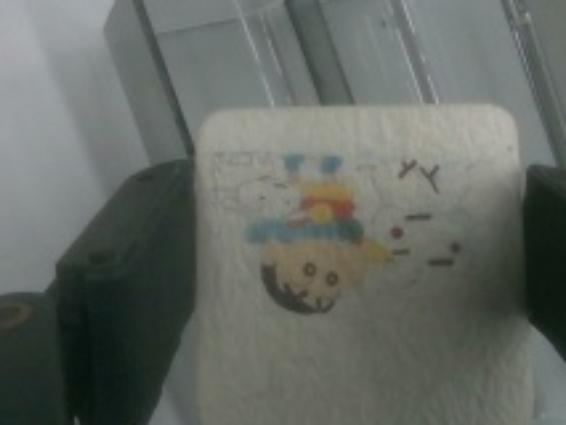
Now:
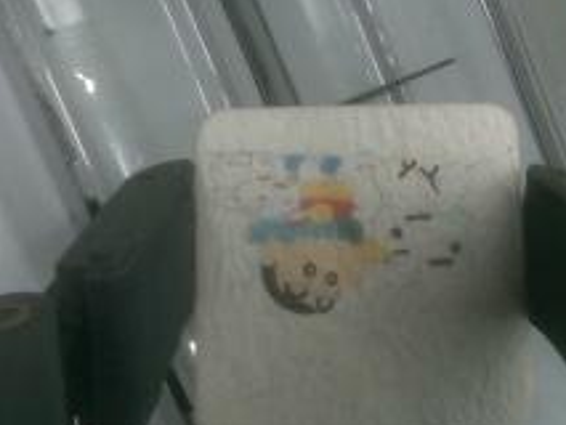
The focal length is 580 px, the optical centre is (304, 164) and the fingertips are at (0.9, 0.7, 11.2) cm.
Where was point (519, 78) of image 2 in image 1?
[548, 117]
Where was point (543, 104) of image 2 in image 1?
out of view
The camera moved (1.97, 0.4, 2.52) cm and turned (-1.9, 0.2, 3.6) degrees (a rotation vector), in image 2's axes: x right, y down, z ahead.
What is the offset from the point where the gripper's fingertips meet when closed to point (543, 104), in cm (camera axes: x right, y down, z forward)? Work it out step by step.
In image 1: out of view, so can't triangulate
Estimated depth ≈ 17.1 cm
Right of the camera = (x − centre x) × depth / focal length = (543 − 304) × 17.1 / 580 = 7.0 cm
Down from the camera = (y − centre y) × depth / focal length = (104 − 164) × 17.1 / 580 = -1.8 cm
From the fingertips = (right, down, depth) − fingertips = (7.0, -1.8, 17.1) − (0.9, 0.7, 11.2) = (6.1, -2.5, 5.9) cm
Would closing now pinch that exact spot? no
